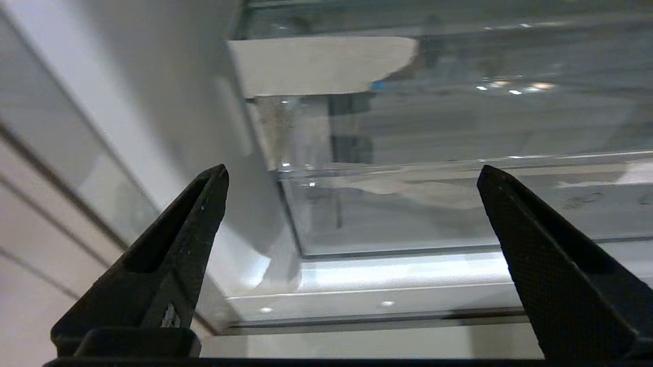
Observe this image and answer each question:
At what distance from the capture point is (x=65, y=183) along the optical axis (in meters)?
0.149

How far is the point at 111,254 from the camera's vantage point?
184 mm

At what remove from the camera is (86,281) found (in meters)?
0.197

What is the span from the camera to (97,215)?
0.538 ft

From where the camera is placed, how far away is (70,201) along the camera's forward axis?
154 millimetres

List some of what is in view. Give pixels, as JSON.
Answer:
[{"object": "see-through clear plastic fridge drawer", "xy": [434, 204]}]

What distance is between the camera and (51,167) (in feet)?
0.466

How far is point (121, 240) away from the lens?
6.98 inches
